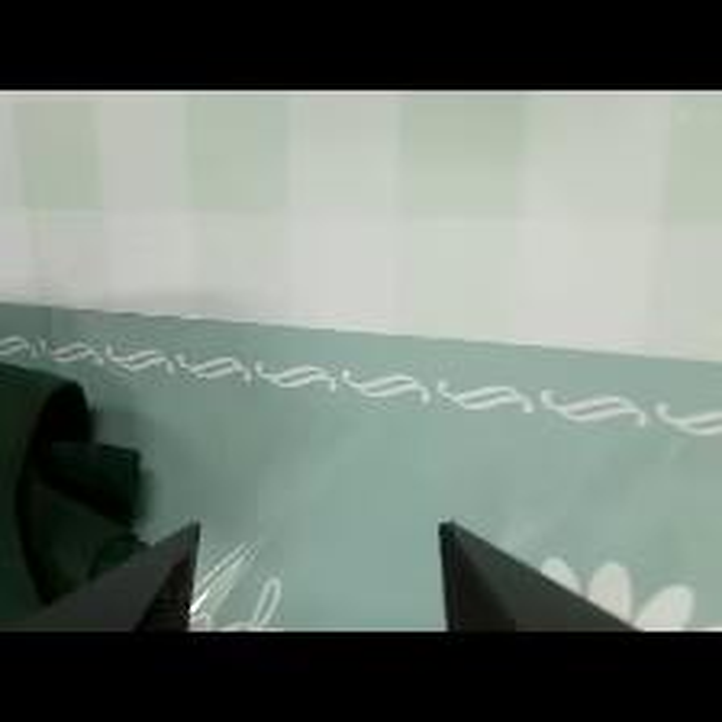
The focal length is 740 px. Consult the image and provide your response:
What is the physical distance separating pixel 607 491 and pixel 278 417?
4.93 inches

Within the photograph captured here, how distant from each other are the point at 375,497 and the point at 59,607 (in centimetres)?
16.9

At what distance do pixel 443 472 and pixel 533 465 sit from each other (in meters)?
0.033

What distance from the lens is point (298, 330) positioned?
0.925ft

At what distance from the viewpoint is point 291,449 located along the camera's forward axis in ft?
0.984

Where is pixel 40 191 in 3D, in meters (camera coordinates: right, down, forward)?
(-0.113, -0.087, 0.307)

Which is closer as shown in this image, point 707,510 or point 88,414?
point 707,510

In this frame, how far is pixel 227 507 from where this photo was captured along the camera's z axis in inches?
12.65

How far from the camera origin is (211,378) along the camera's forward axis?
30.3cm

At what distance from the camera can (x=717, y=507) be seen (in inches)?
9.56

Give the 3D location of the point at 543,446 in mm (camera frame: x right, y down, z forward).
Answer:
(80, 16, 259)

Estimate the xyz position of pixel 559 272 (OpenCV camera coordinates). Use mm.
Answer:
(80, -42, 240)

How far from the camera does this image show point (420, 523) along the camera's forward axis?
28.9 centimetres

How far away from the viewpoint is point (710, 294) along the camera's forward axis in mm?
226

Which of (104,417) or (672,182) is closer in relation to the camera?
(672,182)

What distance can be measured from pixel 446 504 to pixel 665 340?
0.097 metres

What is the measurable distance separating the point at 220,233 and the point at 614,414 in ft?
0.511

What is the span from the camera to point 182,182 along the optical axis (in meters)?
0.281

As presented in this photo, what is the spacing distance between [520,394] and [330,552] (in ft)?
0.350

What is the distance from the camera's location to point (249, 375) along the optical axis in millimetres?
296
